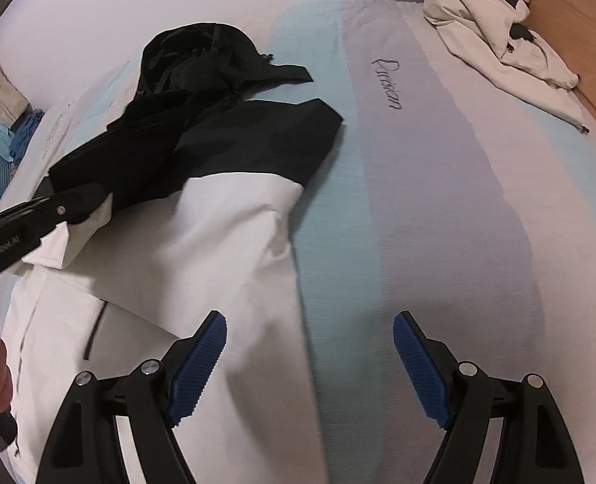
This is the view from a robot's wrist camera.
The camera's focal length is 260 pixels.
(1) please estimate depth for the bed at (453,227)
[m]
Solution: Close to 0.198m.
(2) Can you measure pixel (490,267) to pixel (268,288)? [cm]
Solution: 17.8cm
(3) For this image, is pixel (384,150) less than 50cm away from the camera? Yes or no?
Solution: Yes.
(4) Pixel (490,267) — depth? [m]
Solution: Depth: 0.170m.
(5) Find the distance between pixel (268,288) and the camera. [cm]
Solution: 17.5cm from the camera.
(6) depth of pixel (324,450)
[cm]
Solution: I'd estimate 12.6cm.
